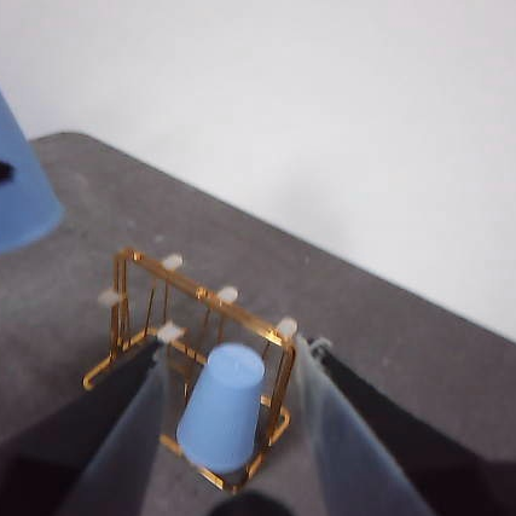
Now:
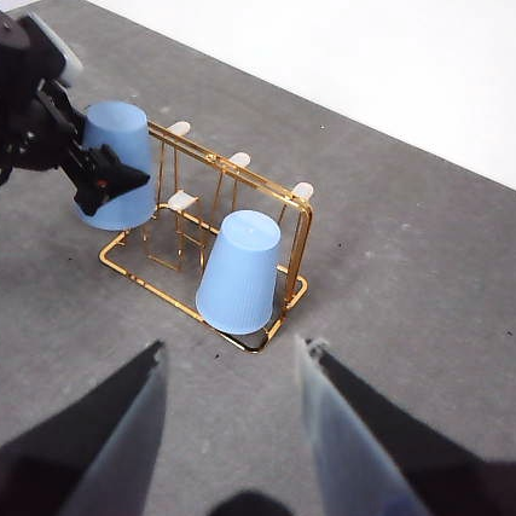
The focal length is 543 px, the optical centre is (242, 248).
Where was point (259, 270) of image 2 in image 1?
[241, 403]
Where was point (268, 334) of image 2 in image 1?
[249, 471]
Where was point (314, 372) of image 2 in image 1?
on the gripper
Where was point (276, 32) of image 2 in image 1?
[265, 174]
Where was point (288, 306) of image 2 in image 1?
[269, 441]
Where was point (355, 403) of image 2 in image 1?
on the gripper
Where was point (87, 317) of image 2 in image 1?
hidden
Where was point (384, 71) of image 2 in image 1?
[364, 214]
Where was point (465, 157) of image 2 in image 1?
[442, 296]
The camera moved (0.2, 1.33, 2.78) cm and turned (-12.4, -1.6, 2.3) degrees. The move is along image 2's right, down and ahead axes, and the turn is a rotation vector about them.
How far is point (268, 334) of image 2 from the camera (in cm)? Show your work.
In image 1: (249, 471)
Lens distortion: small
Without the rotation = (249, 471) rotated by (12.4, 1.6, -2.3) degrees = (269, 342)
Shift in y = 342 − 334 = 8 px, too small to triangulate
Depth ≈ 59.7 cm
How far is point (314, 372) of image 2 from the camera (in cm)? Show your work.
In image 1: it moves with the camera, so can't triangulate
Depth ≈ 11.3 cm
